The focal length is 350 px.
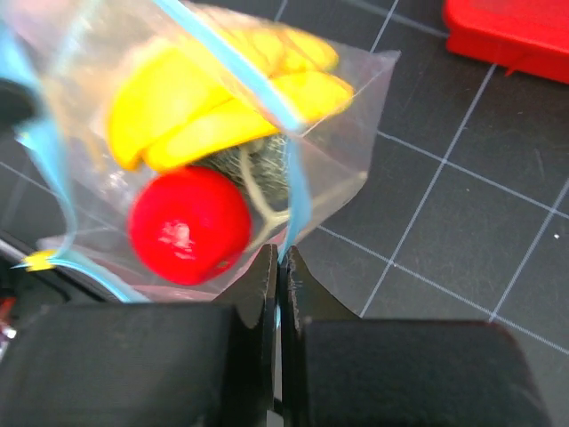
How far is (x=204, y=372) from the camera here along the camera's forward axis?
0.031 meters

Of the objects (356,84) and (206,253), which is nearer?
(206,253)

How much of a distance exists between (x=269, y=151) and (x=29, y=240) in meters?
0.363

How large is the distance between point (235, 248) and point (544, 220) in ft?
0.932

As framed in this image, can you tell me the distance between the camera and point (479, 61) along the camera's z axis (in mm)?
323

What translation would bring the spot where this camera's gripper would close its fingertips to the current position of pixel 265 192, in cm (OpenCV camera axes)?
(-1.1, -3.2, 8.8)

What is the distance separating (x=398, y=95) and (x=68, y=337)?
0.354 metres

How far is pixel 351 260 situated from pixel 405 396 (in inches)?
12.69

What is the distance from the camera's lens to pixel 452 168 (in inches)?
12.89

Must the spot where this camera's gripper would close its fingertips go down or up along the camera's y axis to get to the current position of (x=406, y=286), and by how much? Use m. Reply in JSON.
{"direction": "down", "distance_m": 0.053}

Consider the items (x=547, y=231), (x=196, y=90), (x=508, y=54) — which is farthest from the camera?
(x=547, y=231)

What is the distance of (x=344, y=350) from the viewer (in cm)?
3.2

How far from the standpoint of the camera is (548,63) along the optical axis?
0.277m

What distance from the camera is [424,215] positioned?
332 mm

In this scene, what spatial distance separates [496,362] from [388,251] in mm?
319

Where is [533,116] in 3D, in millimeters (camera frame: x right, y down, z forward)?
(226, -88, 314)

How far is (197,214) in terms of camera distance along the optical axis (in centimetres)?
20.2

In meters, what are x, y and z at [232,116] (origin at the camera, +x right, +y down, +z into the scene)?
(-0.030, -0.054, 0.193)

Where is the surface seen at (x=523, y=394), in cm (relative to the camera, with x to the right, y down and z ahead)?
(2.1, 1.6, 3.0)

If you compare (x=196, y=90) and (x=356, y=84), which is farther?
(x=356, y=84)

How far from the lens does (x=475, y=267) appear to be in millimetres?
324

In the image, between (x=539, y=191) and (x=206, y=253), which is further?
(x=539, y=191)

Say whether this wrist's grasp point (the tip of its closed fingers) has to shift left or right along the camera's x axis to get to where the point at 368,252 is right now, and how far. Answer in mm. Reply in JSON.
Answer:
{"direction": "right", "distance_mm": 84}

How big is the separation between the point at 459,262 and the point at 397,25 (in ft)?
0.776

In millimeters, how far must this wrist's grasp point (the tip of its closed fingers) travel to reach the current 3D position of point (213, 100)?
96

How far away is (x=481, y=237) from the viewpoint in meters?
0.323

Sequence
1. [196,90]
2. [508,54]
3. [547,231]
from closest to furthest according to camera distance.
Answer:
[196,90] → [508,54] → [547,231]
